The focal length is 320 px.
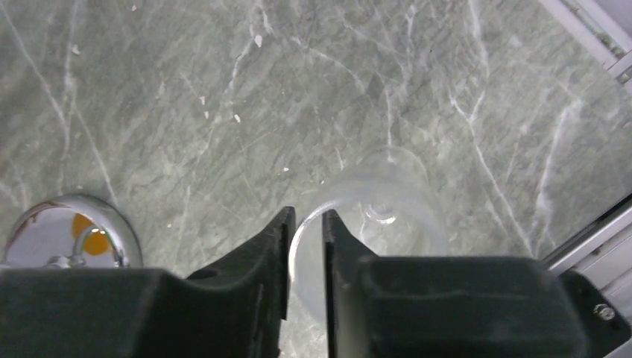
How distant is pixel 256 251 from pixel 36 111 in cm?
38.5

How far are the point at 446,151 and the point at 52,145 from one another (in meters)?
0.398

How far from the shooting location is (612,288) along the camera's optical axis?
0.900ft

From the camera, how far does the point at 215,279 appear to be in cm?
7.1

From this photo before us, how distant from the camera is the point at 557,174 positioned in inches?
10.81

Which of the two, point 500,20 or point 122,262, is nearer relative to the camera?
point 500,20

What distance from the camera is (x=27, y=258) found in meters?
0.327

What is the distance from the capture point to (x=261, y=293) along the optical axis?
2.70 inches

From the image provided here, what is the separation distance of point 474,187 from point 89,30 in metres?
0.406

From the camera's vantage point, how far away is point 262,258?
3.42 inches

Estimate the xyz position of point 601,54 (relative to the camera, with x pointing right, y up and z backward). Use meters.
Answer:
(0.235, 0.103, -0.269)

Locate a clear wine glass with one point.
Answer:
(388, 202)

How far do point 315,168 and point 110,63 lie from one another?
23.5 centimetres

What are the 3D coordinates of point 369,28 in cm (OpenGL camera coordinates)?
(4.2, 13.3, -28.9)

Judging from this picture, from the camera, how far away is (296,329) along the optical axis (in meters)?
0.313

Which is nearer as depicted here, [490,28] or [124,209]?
[490,28]

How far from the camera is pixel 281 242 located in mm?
106

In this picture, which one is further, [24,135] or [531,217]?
[24,135]
